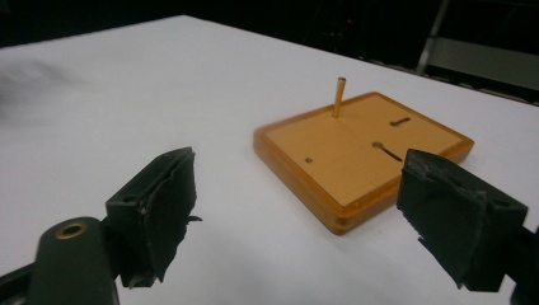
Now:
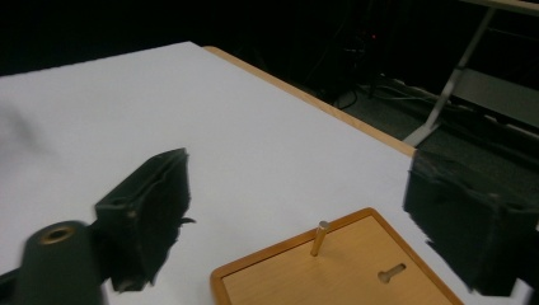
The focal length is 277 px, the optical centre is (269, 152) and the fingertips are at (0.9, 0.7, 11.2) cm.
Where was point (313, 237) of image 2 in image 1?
[332, 109]
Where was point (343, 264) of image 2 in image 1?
[361, 120]
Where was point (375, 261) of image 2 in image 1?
[386, 117]
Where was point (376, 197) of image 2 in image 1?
[378, 88]
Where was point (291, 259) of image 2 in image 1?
[317, 120]
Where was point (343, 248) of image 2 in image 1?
[359, 112]
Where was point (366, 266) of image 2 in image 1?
[379, 120]
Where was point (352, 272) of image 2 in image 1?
[369, 124]
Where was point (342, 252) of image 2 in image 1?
[358, 114]
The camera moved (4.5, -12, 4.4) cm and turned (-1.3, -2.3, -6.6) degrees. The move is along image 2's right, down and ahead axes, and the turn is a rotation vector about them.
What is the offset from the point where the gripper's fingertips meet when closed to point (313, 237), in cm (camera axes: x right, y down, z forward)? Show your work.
Same point in image 1: (332, 109)
Lens distortion: small
Corrected for the turn = (332, 109) rotated by (1.3, 2.3, 6.6) degrees = (349, 110)
Shift in y = 110 - 237 = -127 px
Pixels from centre = 110 - 152 = -42 px
Depth = (focal length * move down - pixels from centre * move ahead) / shift = (277 * (-12) - (-42) * 4.4) / (-127) = (-3324 - (-184.8)) / (-127) = -3139.2 / (-127) = 24.7 cm
Right of the camera = (x - centre x) * depth / focal length = (313 - 269) * 24.7 / 277 = 3.9 cm
Down from the camera = (y - centre y) * depth / focal length = (237 - 152) * 24.7 / 277 = 7.6 cm
Offset = (right, down, depth) - fingertips = (3.9, 7.6, 24.7) - (0.9, 0.7, 11.2) = (3.0, 6.9, 13.5) cm
Would closing now pinch that exact spot? no
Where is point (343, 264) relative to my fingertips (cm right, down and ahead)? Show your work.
Same point in image 1: (361, 120)
Lens distortion: small
Corrected for the turn = (361, 120) rotated by (1.3, 2.3, 6.6) degrees = (377, 125)
Shift in y = 125 - 264 = -139 px
Pixels from centre = 125 - 152 = -27 px
Depth = (focal length * move down - pixels from centre * move ahead) / shift = (277 * (-12) - (-27) * 4.4) / (-139) = (-3324 - (-118.8)) / (-139) = -3205.2 / (-139) = 23.1 cm
Right of the camera = (x - centre x) * depth / focal length = (343 - 269) * 23.1 / 277 = 6.2 cm
Down from the camera = (y - centre y) * depth / focal length = (264 - 152) * 23.1 / 277 = 9.3 cm
Offset = (right, down, depth) - fingertips = (6.2, 9.3, 23.1) - (0.9, 0.7, 11.2) = (5.3, 8.6, 11.9) cm
Would closing now pinch that exact spot? no
